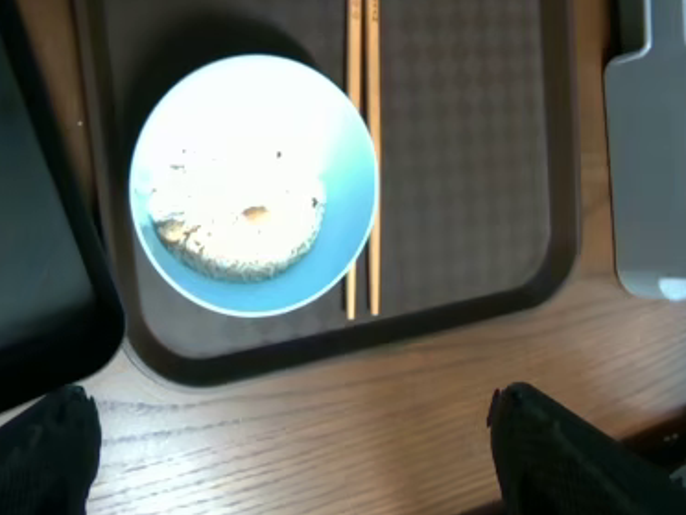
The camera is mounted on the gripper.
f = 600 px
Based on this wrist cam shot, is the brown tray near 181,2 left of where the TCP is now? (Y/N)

Y

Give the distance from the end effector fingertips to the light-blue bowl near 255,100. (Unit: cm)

It measures 21.7 cm.

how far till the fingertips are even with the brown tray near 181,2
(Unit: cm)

24.8 cm ahead.

